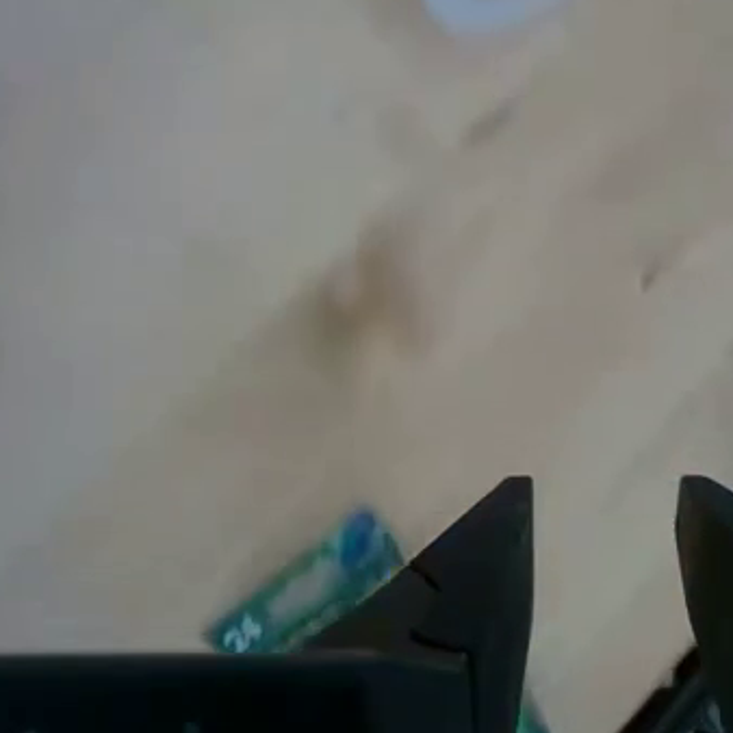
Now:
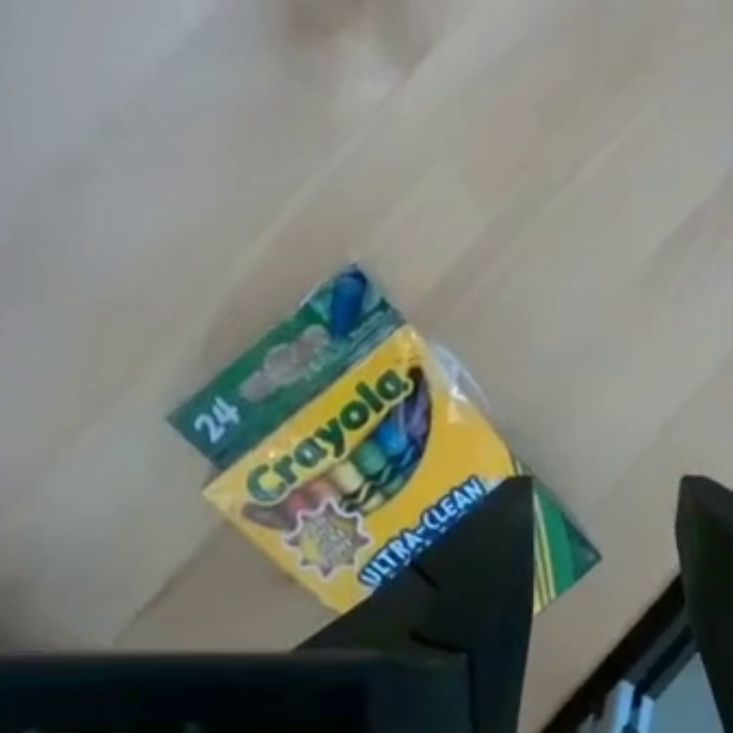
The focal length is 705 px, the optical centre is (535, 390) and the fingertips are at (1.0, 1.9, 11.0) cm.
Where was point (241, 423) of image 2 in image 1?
[264, 637]
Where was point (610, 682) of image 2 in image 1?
out of view
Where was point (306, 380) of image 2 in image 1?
[319, 600]
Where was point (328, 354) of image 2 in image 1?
[339, 580]
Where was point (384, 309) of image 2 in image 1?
[387, 541]
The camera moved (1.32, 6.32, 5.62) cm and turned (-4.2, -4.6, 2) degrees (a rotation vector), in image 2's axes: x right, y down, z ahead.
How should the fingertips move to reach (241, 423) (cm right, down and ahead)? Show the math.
Match in image 1: (264, 637)
Lens distortion: small
With the camera's turn undone = (264, 637) rotated by (4.2, 4.6, -2) degrees = (340, 583)
Shift in y = 583 - 423 = 160 px
Pixels from centre = 583 - 390 = 193 px
Depth = (focal length · move down - pixels from centre · move ahead) / shift = (705 · 6.32 - 193 · 5.62) / 160 = (4455.6 - 1084.66) / 160 = 3370.94 / 160 = 21.1 cm
Right of the camera = (x - centre x) · depth / focal length = (241 - 535) · 21.1 / 705 = -8.8 cm
Down from the camera = (y - centre y) · depth / focal length = (423 - 390) · 21.1 / 705 = 1.0 cm
Offset = (right, down, depth) - fingertips = (-8.8, 1.0, 21.1) - (1.0, 1.9, 11.0) = (-9.8, -0.9, 10.1) cm
Between the fingers? no
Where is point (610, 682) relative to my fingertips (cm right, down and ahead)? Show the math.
Match in image 1: out of view, so can't triangulate
Depth by eye ≈ 26.3 cm
Right of the camera = (x - centre x) · depth / focal length = (610 - 535) · 26.3 / 705 = 2.8 cm
Down from the camera = (y - centre y) · depth / focal length = (682 - 390) · 26.3 / 705 = 10.9 cm
Offset = (right, down, depth) - fingertips = (2.8, 10.9, 26.3) - (1.0, 1.9, 11.0) = (1.8, 9.0, 15.3) cm
Between the fingers? no
